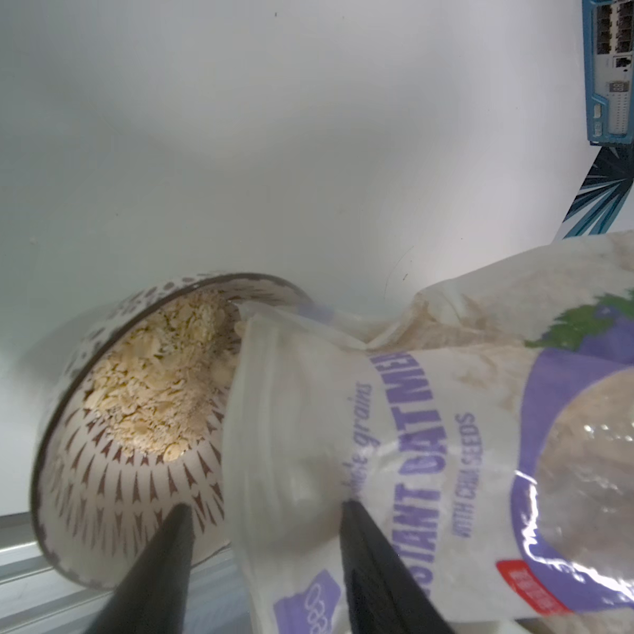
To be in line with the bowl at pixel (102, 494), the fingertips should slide 6 centimetres to the left.
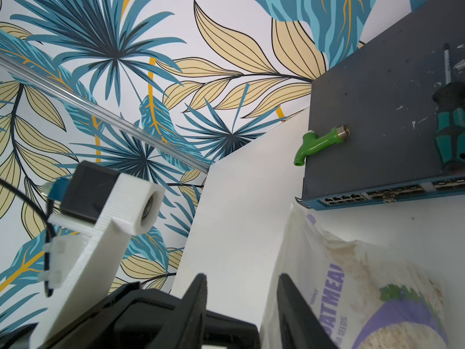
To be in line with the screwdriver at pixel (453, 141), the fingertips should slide 20 centimetres to the right.
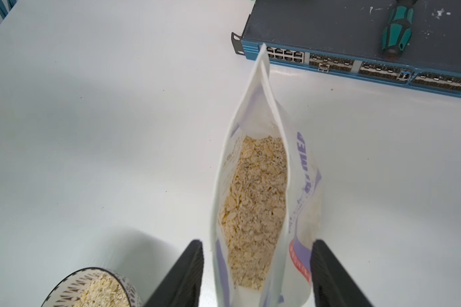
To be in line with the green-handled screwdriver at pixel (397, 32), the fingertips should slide 16 centimetres to the right.
